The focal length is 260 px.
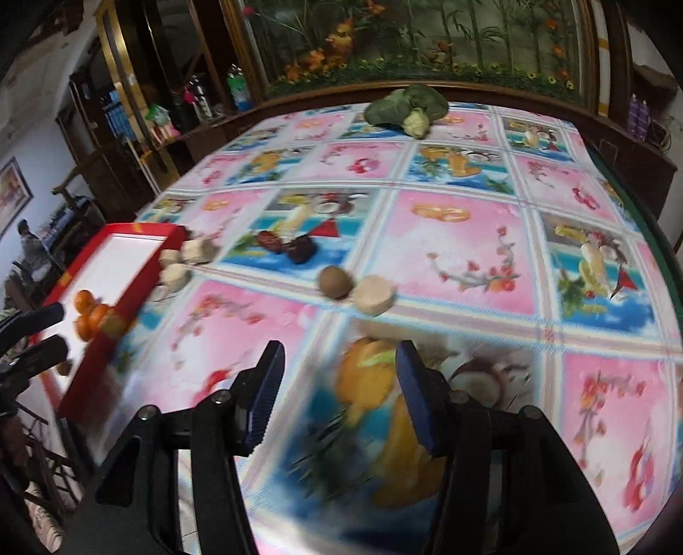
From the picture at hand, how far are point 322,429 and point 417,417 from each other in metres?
0.065

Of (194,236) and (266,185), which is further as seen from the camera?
(266,185)

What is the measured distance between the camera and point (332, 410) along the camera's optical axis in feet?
0.422

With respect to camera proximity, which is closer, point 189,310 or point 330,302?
point 330,302

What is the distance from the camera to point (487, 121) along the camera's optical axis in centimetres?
34.7

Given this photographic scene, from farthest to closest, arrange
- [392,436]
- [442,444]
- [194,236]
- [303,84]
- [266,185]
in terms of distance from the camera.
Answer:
1. [303,84]
2. [266,185]
3. [194,236]
4. [392,436]
5. [442,444]

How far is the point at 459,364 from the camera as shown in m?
0.130

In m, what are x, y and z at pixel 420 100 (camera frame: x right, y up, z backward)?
(0.132, 0.290, -0.334)

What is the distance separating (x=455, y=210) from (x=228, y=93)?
165.3 cm

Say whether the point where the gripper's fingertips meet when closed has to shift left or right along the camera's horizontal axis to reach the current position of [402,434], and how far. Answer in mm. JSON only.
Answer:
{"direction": "right", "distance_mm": 31}

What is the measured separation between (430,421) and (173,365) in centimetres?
18.5

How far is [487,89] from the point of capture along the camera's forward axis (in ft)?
2.521

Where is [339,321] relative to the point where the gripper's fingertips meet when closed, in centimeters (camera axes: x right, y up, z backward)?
(-0.1, 1.1, -3.7)

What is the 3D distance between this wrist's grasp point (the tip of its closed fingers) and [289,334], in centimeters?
5.1

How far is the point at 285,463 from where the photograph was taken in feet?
0.364

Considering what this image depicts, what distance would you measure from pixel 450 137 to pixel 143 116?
2276 millimetres

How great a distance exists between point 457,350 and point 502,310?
0.043 meters

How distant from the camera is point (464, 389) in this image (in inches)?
4.73

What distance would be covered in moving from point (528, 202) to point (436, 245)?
0.128 metres

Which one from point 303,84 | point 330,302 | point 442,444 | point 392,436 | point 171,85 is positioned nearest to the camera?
point 442,444

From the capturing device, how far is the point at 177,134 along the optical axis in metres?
1.397

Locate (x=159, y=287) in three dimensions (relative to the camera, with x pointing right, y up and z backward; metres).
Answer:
(-0.193, -0.006, -0.236)

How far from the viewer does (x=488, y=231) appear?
0.192 m

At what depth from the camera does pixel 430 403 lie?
0.240 feet

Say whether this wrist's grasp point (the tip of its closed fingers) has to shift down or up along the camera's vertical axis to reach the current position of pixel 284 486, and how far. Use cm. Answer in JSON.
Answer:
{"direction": "down", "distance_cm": 6.8}

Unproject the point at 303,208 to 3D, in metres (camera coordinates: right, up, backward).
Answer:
(-0.037, 0.077, -0.265)

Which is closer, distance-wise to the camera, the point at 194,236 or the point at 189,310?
the point at 189,310
